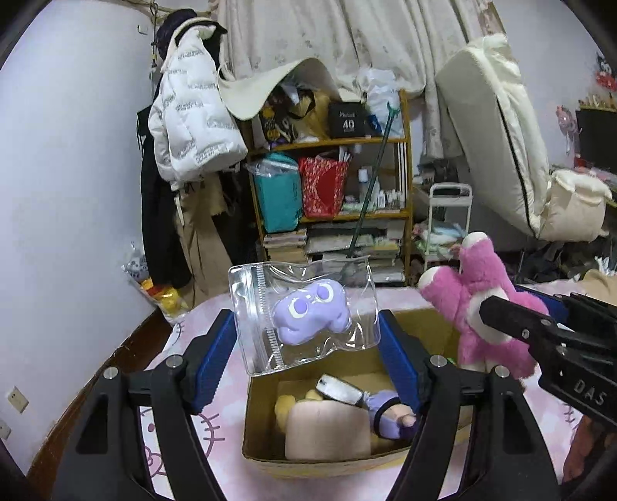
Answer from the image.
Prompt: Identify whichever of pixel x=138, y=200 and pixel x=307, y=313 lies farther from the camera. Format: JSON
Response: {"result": "pixel x=138, y=200"}

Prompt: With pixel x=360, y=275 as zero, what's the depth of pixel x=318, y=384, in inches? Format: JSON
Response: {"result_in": 3.6}

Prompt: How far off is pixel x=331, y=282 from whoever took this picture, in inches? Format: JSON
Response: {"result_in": 4.7}

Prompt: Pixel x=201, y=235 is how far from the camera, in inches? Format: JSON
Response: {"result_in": 38.4}

